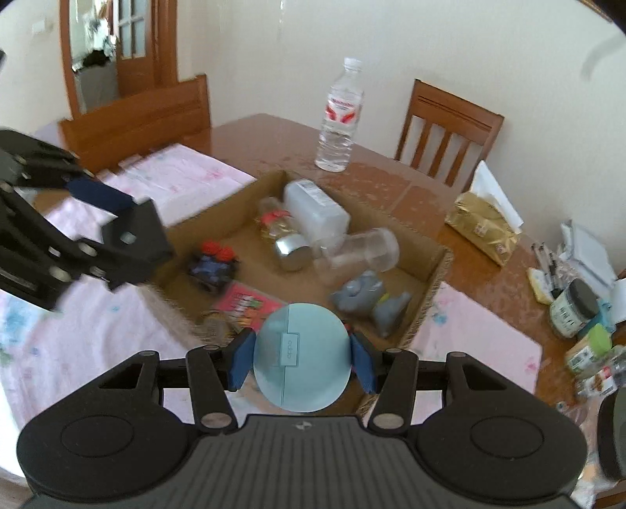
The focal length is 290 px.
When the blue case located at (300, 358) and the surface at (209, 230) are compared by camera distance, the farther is the surface at (209, 230).
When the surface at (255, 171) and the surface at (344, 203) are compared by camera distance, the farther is the surface at (255, 171).
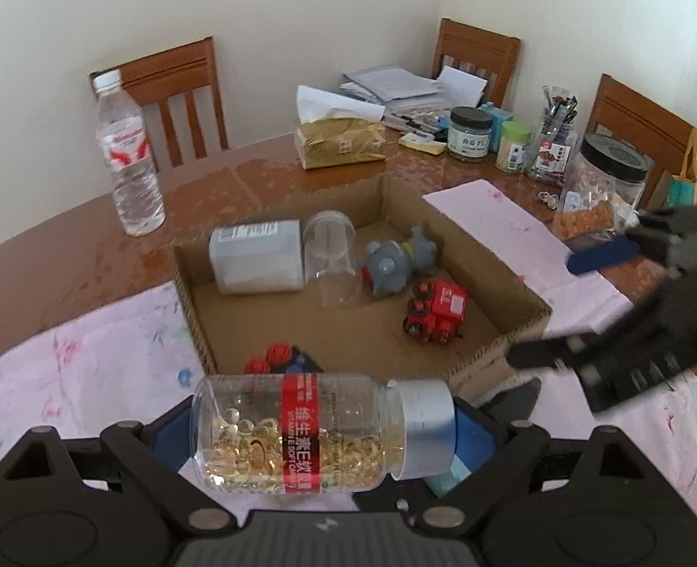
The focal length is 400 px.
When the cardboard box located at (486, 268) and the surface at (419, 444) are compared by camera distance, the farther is the cardboard box located at (486, 268).
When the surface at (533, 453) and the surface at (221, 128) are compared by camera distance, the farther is the surface at (221, 128).
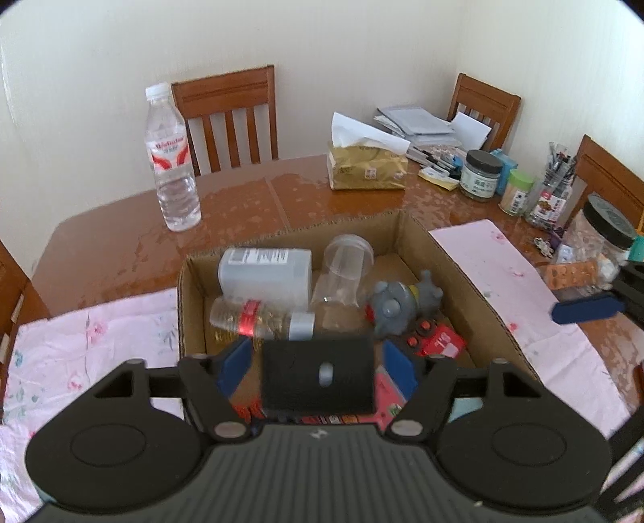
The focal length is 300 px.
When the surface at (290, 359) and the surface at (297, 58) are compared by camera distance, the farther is the surface at (297, 58).
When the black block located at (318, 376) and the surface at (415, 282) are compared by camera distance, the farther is the surface at (415, 282).
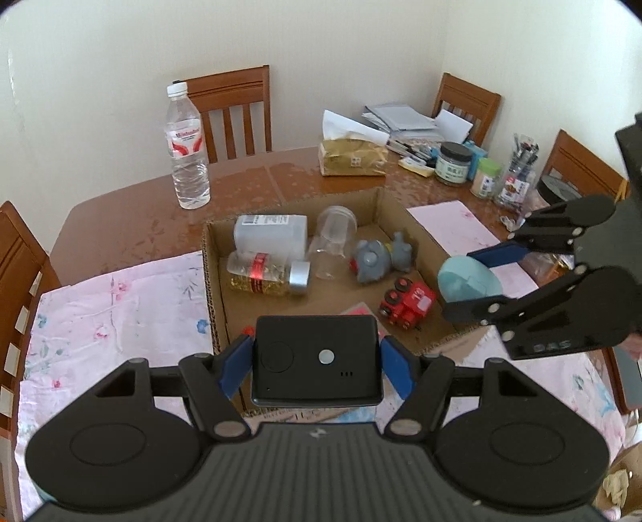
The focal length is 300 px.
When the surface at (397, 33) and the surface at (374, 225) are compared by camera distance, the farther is the surface at (397, 33).
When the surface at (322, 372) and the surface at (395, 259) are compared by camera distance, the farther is the surface at (395, 259).
